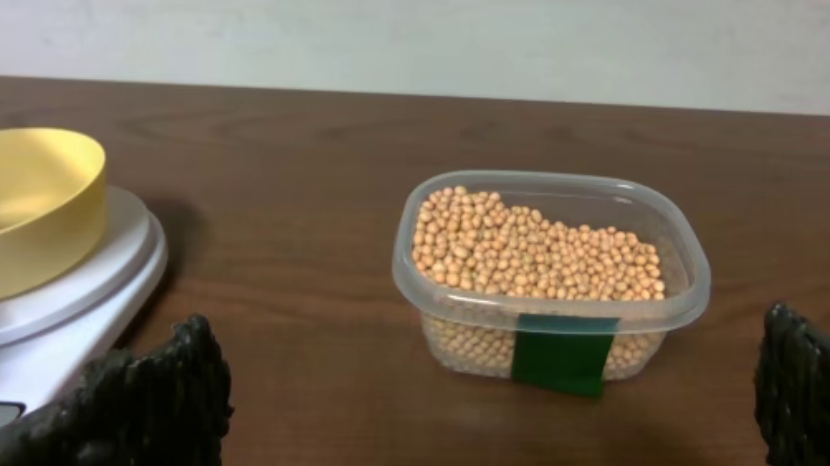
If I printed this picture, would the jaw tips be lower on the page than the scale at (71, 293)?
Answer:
Yes.
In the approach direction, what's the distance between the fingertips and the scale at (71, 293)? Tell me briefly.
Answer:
Approx. 6.0in.
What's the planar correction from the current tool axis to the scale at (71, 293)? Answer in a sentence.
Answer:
Shift 8.4in to the left and 3.8in down.
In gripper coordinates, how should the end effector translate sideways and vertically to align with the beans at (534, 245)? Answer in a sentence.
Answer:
Go 1.2in to the right and 3.5in down.
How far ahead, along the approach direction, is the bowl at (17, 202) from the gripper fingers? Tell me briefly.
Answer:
Approx. 8.5in.
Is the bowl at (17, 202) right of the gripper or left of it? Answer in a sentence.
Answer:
Pretty sure it's left.
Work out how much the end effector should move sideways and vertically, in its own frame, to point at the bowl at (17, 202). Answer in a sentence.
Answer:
It's 11.2in to the left and 2.9in down.
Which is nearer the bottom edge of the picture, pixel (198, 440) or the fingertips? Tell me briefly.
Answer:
Pixel (198, 440) is closer to the bottom edge than the fingertips.
